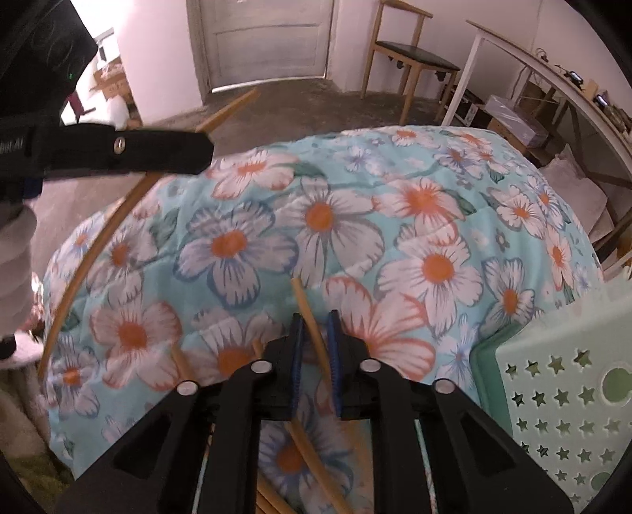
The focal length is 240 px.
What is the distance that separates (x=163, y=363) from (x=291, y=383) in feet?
0.262

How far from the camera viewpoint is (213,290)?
120 mm

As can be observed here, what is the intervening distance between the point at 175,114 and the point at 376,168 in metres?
1.476

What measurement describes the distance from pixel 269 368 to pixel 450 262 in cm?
11.2

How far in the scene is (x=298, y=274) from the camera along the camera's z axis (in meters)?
0.126

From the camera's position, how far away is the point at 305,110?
107.7 centimetres

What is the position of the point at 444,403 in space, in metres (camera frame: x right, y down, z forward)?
(0.040, 0.043, 0.057)

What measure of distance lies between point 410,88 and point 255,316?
1254 millimetres

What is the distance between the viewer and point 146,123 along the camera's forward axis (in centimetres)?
102.9

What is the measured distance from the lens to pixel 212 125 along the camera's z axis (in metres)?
0.088

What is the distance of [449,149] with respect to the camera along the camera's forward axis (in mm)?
202

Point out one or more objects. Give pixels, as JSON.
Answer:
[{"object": "basket", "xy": [561, 395]}, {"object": "panelled door", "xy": [269, 40]}]

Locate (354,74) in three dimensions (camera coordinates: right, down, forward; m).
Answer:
(0.250, -1.131, 1.142)

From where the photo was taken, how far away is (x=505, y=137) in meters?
0.756

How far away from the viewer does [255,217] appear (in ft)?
0.453

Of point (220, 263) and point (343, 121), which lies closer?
point (220, 263)

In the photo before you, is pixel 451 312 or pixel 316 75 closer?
pixel 451 312
